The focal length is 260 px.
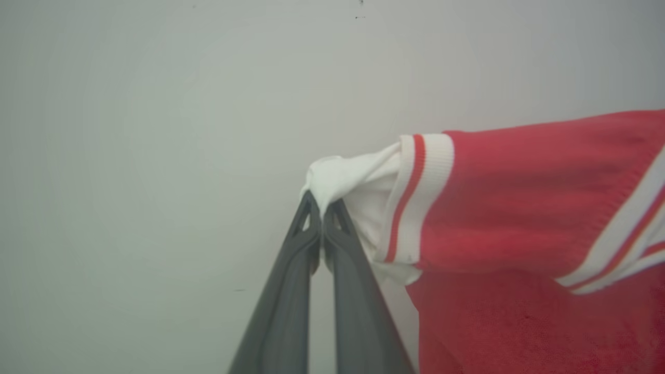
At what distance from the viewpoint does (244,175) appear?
32.4cm

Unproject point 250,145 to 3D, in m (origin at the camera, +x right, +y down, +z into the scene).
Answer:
(-0.098, -0.041, 0.313)

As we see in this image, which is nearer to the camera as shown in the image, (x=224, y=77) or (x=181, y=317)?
(x=224, y=77)

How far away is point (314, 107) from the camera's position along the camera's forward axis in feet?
0.994

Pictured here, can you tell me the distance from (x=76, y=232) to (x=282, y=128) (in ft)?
1.035

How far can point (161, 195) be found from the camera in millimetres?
323

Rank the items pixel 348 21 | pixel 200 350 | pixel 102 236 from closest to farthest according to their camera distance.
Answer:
pixel 348 21
pixel 102 236
pixel 200 350

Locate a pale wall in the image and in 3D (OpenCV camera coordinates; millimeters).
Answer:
(156, 129), at (-206, -59, 298)

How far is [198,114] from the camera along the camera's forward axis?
11.62 inches

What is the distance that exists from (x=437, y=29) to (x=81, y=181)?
1.542 ft

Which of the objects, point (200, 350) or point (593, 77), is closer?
point (593, 77)

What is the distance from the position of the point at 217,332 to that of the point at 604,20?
27.28 inches

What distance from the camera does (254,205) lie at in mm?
337

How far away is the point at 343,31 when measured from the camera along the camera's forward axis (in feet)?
0.916

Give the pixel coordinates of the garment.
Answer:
(519, 207)

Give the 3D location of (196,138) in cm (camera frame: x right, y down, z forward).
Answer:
(-16.0, -4.8, 30.5)

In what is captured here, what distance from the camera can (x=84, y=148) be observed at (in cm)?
29.8

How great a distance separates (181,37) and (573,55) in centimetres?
46.7

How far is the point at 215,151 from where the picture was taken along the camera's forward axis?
31.2 cm
